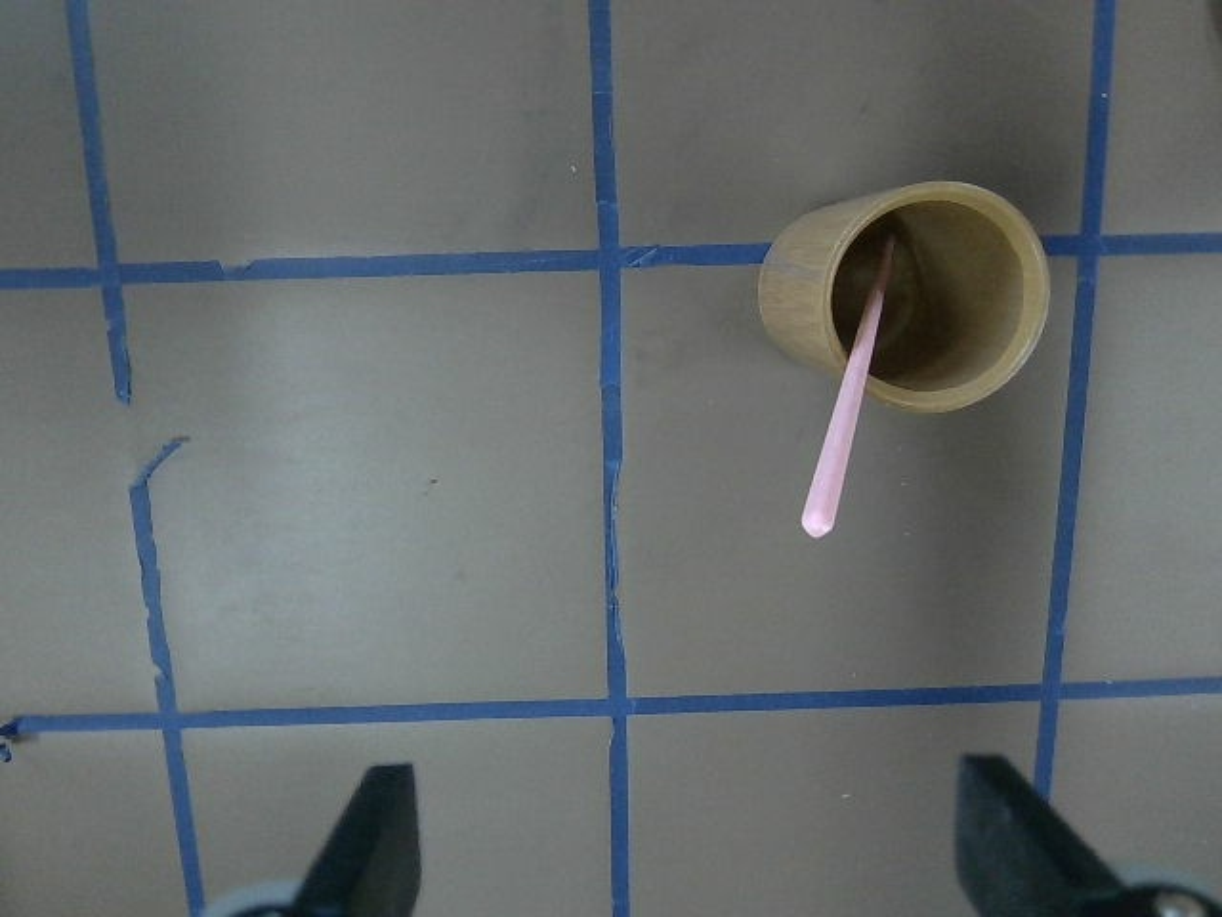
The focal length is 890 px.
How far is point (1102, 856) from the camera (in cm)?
51.2
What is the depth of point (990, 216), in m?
0.318
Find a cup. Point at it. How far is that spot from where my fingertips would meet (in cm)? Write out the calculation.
Where the fingertips would meet: pixel (680, 778), depth ≈ 16.0 cm
Cup: pixel (965, 310), depth ≈ 37.8 cm
Ahead = object depth - fingertip depth = 37.8 - 16.0 = 21.8 cm
Right of the fingertips ≈ 13.7 cm
Down from the fingertips ≈ -12.1 cm
Total distance = √(ahead² + right² + down²) = √(21.8² + 13.7² + (-12.1)²) = 28.4 cm
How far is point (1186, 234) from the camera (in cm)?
43.8
